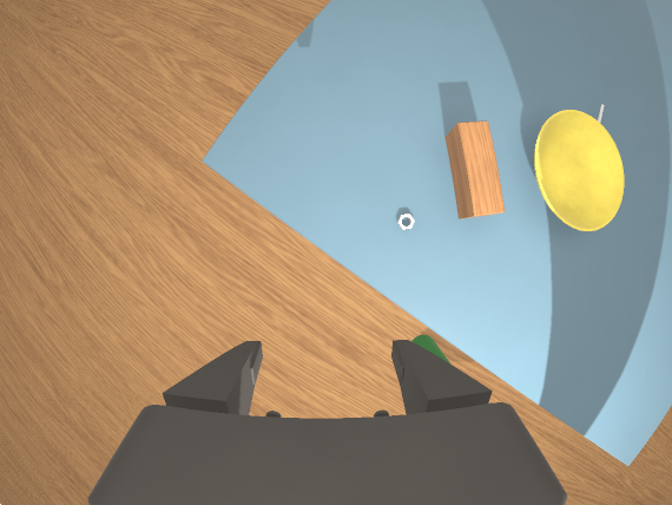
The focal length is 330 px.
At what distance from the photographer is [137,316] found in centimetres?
115.9

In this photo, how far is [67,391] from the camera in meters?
1.218

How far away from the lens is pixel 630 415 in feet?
1.154

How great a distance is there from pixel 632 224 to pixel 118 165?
157.4 cm

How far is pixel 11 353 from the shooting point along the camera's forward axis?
125.1 cm

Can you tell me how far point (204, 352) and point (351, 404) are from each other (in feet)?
1.878

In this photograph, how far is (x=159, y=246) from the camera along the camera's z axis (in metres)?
1.138

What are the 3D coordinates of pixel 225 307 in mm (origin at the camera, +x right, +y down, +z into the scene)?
(-389, 198, 1130)

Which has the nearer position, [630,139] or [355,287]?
[630,139]

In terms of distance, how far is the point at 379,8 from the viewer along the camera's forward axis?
0.353 m

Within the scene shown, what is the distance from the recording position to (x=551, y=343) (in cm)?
35.8

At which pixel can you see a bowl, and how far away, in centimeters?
(579, 170), 34.2 centimeters

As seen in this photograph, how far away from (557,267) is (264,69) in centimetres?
114.2

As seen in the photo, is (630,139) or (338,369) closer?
(630,139)

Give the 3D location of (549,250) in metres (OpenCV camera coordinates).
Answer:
(0.264, 0.001, 0.354)

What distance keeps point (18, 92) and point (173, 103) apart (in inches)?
52.40

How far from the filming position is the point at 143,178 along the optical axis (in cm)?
113.2

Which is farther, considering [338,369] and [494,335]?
[338,369]

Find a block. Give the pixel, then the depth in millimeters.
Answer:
[474,170], 304 millimeters

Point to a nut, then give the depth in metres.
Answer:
(410, 220), 0.356 metres
